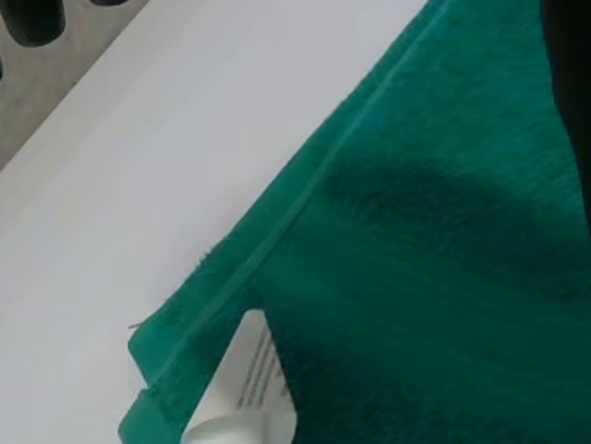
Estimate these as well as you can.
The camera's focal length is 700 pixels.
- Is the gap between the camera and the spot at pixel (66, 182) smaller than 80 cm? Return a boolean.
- true
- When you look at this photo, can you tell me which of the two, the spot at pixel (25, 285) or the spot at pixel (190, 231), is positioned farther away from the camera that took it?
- the spot at pixel (25, 285)
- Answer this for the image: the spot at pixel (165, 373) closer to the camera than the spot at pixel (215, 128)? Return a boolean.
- true
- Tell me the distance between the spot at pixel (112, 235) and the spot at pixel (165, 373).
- 14.1 cm
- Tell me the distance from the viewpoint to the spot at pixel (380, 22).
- 32.8 cm
